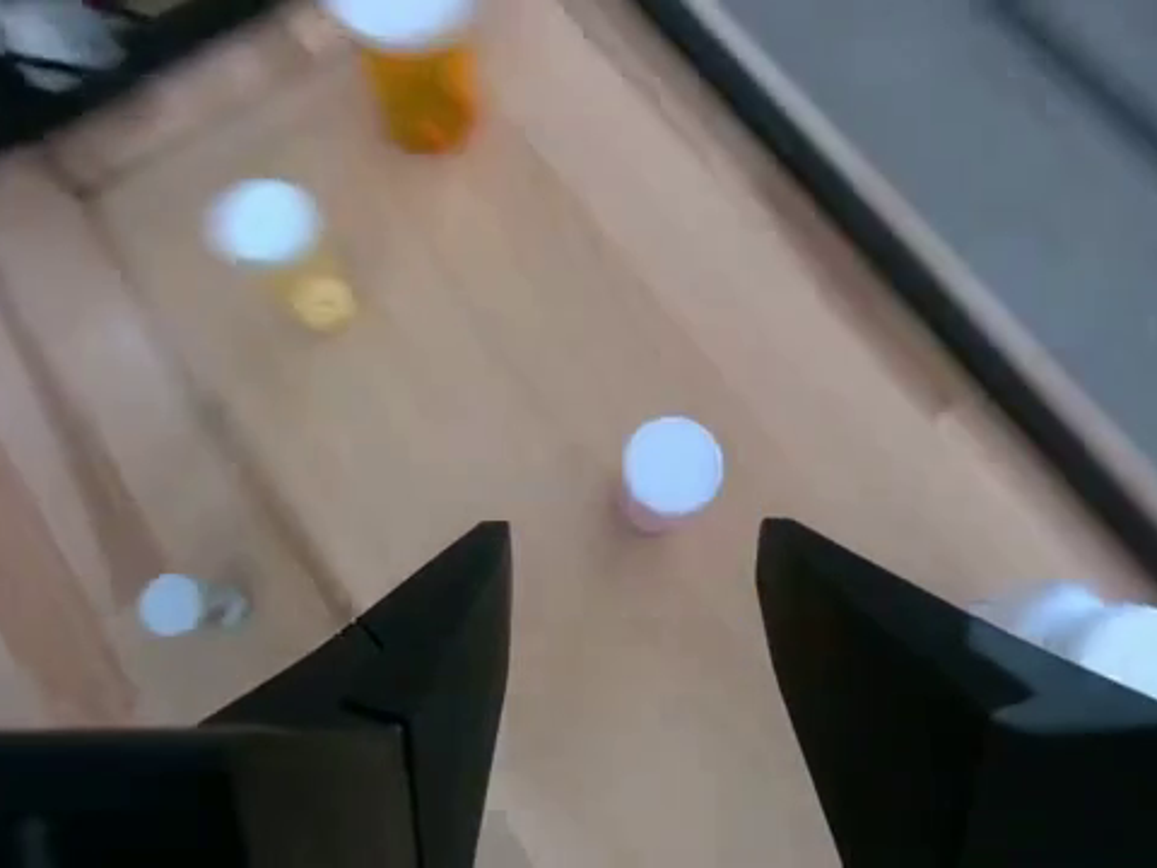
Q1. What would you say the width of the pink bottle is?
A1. ~2.7 cm.

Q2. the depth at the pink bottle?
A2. ~20.8 cm.

